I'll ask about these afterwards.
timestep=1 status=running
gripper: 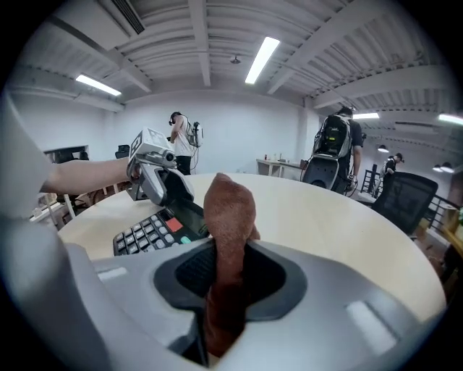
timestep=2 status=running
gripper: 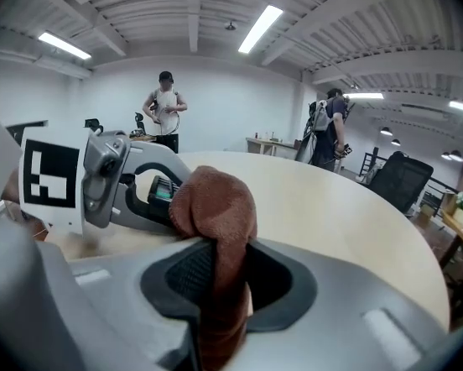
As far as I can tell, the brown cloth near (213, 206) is ten centimetres from the camera.
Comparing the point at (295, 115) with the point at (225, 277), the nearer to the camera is the point at (225, 277).
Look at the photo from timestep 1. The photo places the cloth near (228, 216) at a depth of eight centimetres.
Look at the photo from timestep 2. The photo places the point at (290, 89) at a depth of two hundred ninety centimetres.
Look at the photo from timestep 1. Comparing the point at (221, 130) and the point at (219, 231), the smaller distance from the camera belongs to the point at (219, 231).
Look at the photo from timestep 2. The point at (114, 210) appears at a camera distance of eleven centimetres.
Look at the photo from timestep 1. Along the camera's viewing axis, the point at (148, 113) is two hundred forty-six centimetres out.
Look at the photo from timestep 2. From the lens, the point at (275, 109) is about three hundred nine centimetres away.
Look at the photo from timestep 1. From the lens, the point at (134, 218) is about nineteen centimetres away.
